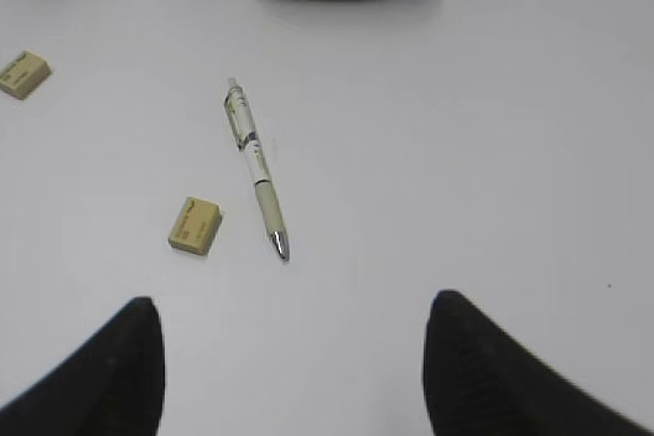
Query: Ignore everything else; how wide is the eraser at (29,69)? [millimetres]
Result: Around 23 millimetres across.
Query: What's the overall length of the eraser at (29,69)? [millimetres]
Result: It's 34 millimetres long.
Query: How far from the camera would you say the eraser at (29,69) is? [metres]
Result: That's 0.431 metres.
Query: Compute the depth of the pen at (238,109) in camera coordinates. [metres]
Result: The pen at (238,109) sits about 0.418 metres away.
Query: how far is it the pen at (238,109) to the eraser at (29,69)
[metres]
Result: 0.152 metres
